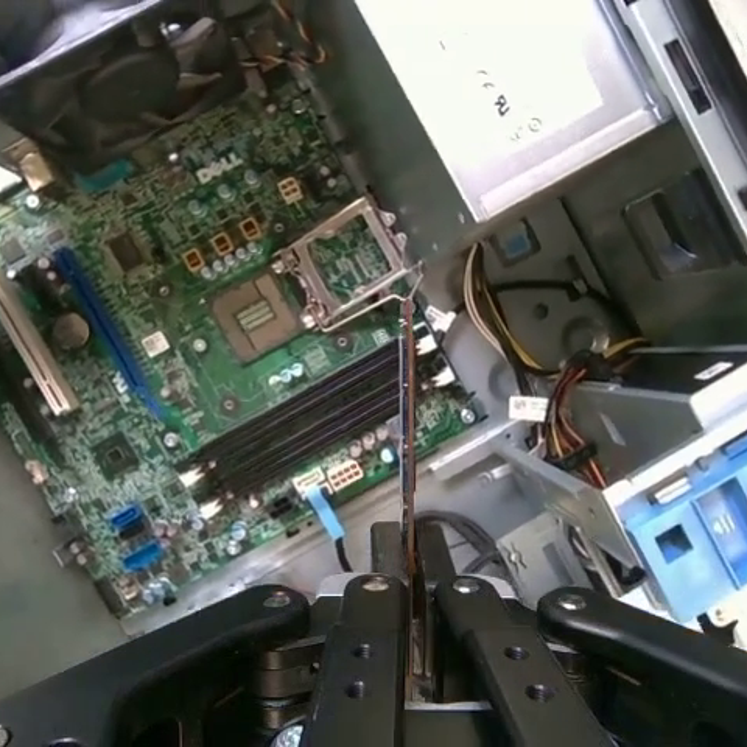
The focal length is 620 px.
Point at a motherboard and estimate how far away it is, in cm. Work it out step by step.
Pixel: (173, 327)
Edges: (12, 441), (400, 239)
Size in pixels = sqrt((400 - 12)**2 + (441 - 239)**2) = 437 px
Real size ~ 24.9 cm
Distance from the camera = focal length * real size / size in pixels = 620 * 24.9 / 437 = 35.3 cm
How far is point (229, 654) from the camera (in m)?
0.099
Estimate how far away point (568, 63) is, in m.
0.216
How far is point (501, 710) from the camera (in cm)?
7.6
